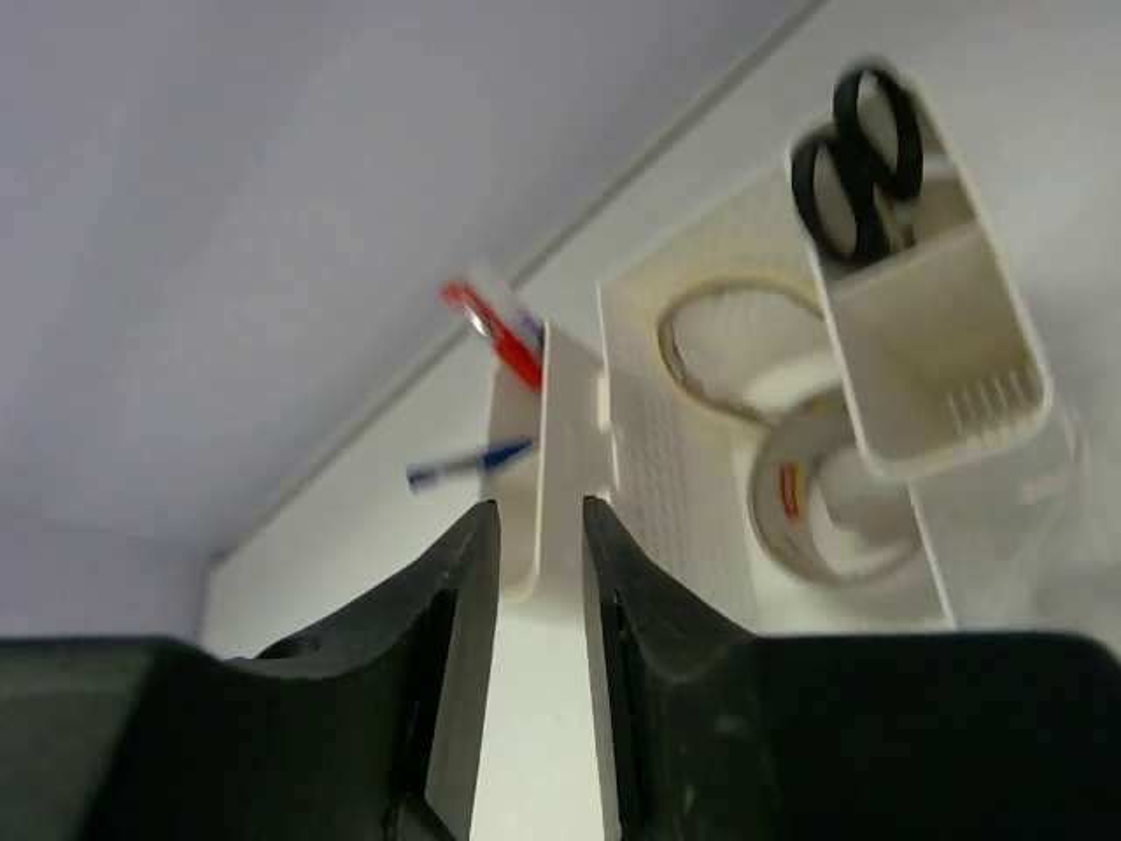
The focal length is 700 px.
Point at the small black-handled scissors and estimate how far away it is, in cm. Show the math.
Pixel: (866, 174)
Edges: (857, 65), (857, 265)
Size in the image = 265 - 65 = 200 px
Real size ~ 5.6 cm
Distance from the camera = focal length * real size / size in the image = 700 * 5.6 / 200 = 19.6 cm
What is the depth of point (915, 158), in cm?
19.7
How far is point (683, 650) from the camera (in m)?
0.072
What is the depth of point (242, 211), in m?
0.548
